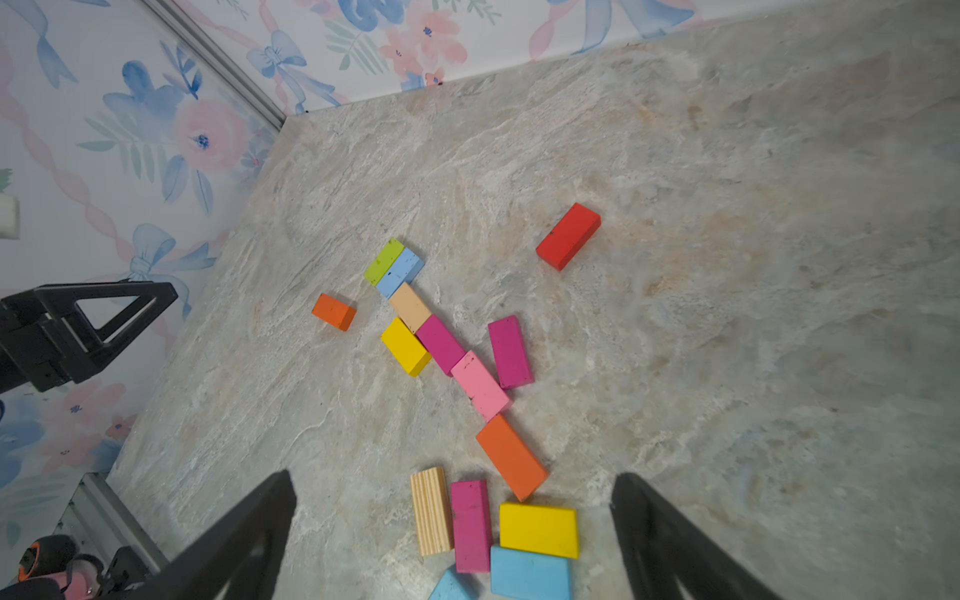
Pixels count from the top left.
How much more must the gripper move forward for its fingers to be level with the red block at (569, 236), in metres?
0.271
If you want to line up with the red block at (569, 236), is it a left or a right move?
right
